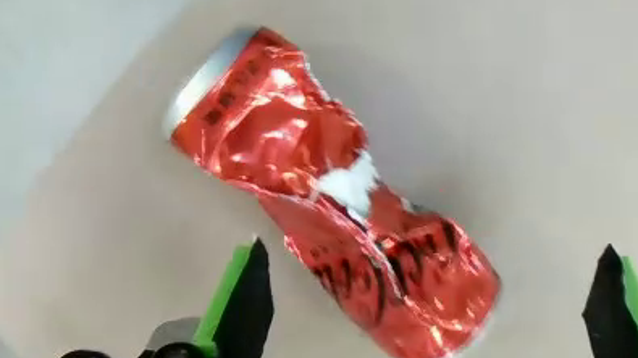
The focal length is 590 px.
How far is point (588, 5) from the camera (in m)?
0.231
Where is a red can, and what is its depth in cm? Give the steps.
Position in the image: (331, 205)
Edge pixels: (203, 65), (477, 333)
Size in the image = √((477 − 203)² + (333 − 65)²) = 383 px
True size ≈ 12.6 cm
Depth = focal length × true size / size in the image = 590 × 12.6 / 383 = 19.4 cm
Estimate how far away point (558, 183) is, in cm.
23.9
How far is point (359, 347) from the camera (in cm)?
24.0
